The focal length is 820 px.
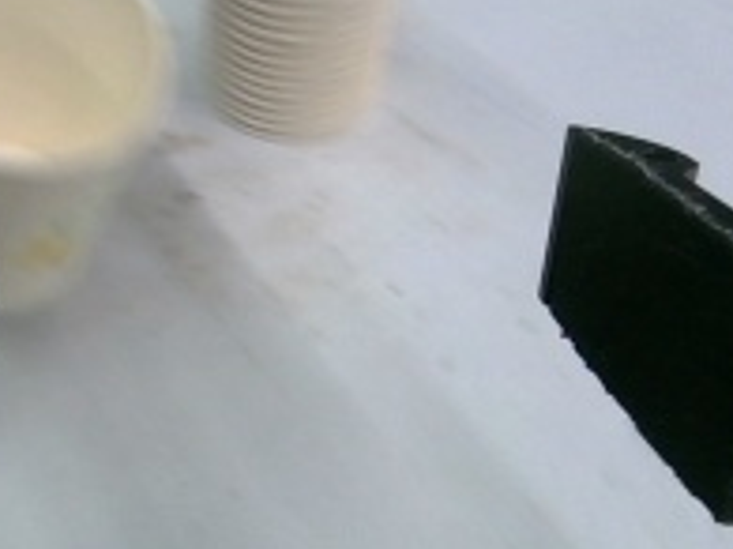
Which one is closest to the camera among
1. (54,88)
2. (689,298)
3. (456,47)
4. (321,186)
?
(689,298)

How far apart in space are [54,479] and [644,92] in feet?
0.941

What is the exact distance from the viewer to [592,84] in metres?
0.372

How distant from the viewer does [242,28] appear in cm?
29.2

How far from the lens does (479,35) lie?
0.386m

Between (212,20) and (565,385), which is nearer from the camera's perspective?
(565,385)

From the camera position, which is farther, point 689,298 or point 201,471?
point 201,471

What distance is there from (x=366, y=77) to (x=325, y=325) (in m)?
0.106

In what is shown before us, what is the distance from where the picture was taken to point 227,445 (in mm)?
243

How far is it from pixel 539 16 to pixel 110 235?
0.762 ft

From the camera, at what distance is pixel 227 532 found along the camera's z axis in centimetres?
22.8

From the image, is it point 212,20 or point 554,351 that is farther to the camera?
point 212,20

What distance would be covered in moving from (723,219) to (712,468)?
2.5cm

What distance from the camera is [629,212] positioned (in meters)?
0.104

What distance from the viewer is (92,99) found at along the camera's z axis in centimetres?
17.6

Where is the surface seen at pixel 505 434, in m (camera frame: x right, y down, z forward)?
(0.040, 0.047, 0.261)

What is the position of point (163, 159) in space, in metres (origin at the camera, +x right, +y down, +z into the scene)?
(-0.079, -0.045, 0.311)

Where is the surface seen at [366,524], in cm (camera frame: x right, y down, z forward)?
(-0.1, 6.9, 23.6)

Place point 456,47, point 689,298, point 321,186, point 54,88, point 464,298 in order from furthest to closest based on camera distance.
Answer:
point 456,47 > point 321,186 > point 464,298 > point 54,88 > point 689,298

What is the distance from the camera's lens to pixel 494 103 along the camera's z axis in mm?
356

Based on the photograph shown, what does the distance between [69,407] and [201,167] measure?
111 mm

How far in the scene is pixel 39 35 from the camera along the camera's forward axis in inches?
6.80

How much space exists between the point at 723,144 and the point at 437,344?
16.0 cm
